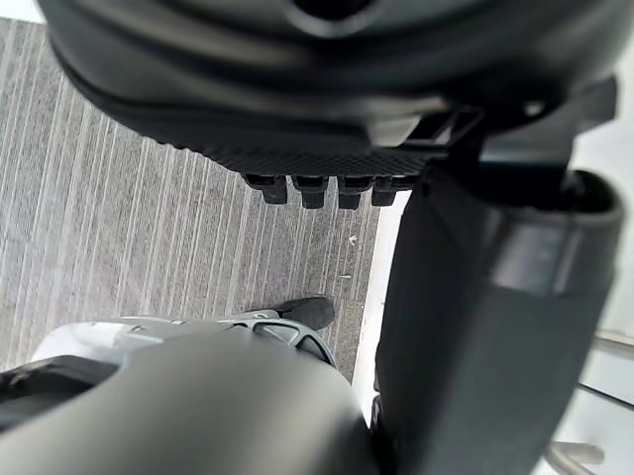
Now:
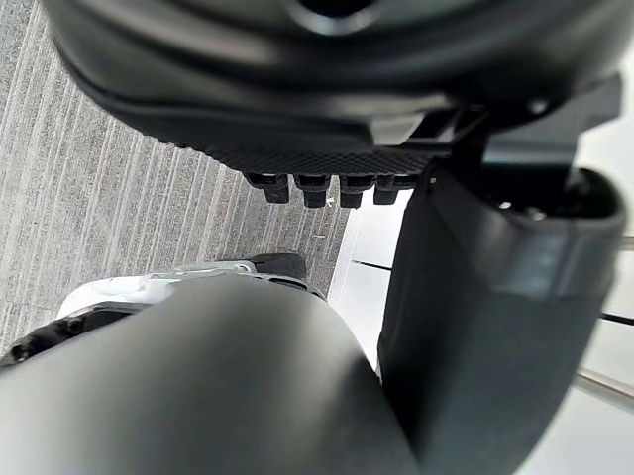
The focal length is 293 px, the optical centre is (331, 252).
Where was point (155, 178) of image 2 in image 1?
[180, 239]
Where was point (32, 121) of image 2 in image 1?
[64, 199]
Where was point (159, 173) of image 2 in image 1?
[184, 234]
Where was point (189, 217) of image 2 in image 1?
[215, 272]
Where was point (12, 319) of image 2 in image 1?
hidden
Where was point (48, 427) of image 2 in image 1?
out of view
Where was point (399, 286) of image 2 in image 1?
on the gripper
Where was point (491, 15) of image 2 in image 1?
on the gripper
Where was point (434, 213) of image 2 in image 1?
on the gripper
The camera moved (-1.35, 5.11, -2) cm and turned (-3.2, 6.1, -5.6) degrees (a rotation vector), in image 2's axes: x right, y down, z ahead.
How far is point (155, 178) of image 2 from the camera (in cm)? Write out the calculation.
In image 1: (180, 239)
Lens distortion: small
Without the rotation = (180, 239) rotated by (3.2, -6.1, 5.6) degrees = (140, 204)
Disparity in y = 204 - 178 = 26 px
Pixels from centre = 204 - 252 = -48 px
Depth = (focal length · move down - pixels from centre · move ahead) / disparity = (293 · 5.11 - (-48) · (-2)) / 26 = (1497.23 - 96) / 26 = 1401.23 / 26 = 53.9 cm
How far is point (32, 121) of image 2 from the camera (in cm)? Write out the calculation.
In image 1: (64, 199)
Lens distortion: too large to triangulate
Estimated depth ≈ 49.8 cm
